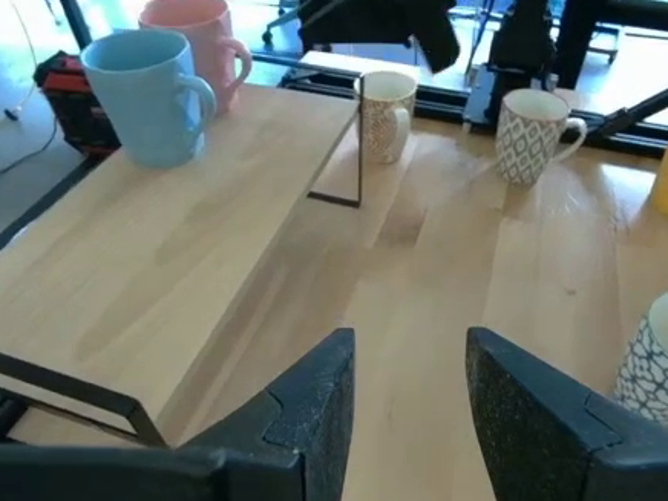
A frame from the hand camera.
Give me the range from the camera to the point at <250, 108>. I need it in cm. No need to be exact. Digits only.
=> 55
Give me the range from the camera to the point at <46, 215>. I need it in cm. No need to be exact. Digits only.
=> 43
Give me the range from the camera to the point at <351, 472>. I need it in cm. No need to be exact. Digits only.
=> 41
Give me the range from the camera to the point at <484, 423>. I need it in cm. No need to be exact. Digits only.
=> 9
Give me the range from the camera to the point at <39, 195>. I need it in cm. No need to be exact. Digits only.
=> 210
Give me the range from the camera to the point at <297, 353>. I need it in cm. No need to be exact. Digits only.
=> 50
